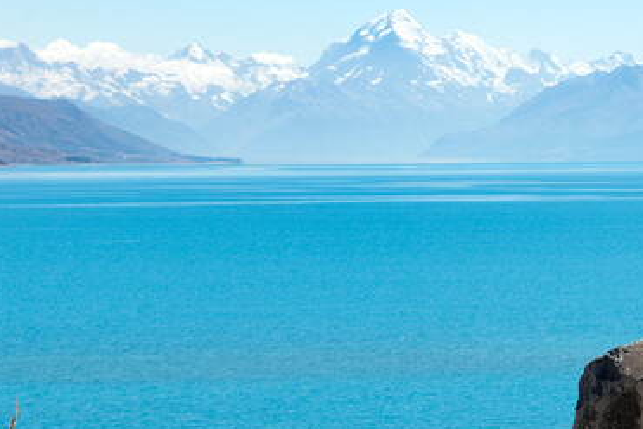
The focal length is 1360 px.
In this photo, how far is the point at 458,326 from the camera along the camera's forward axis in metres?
45.2

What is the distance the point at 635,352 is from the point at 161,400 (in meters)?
23.8

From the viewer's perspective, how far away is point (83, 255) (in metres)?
79.0

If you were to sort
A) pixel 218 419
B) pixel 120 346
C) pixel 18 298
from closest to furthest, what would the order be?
1. pixel 218 419
2. pixel 120 346
3. pixel 18 298

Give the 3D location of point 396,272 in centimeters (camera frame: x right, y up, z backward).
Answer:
(368, -285, -6639)

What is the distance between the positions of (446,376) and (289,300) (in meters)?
20.4

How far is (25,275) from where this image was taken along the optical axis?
65.7m

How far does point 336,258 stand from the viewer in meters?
75.9

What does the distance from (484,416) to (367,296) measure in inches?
1015

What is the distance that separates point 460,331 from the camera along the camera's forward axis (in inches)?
1724

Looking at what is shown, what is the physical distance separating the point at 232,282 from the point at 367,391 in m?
29.7

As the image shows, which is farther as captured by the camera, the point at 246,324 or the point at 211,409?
the point at 246,324

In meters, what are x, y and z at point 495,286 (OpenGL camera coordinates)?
(7.52, -3.12, -58.63)

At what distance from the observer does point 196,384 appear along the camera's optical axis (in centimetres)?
3423

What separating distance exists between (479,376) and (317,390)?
170 inches

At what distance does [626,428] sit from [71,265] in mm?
64067

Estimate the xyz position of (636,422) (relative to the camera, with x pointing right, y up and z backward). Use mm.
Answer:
(2139, -1414, -9170)

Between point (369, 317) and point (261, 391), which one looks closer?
point (261, 391)

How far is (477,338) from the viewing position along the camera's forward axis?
4197cm

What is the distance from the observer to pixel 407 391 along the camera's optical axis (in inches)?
1292

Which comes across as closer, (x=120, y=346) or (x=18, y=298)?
(x=120, y=346)

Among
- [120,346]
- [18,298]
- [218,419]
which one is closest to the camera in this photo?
[218,419]

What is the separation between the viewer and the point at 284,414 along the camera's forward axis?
1206 inches
